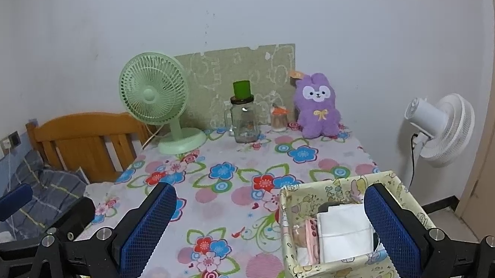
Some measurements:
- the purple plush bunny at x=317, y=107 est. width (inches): 4.9
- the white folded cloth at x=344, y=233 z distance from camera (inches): 10.0
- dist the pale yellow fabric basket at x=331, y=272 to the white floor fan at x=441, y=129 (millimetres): 720
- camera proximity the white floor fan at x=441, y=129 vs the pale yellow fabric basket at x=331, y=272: pale yellow fabric basket
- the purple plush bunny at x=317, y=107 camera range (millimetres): 698
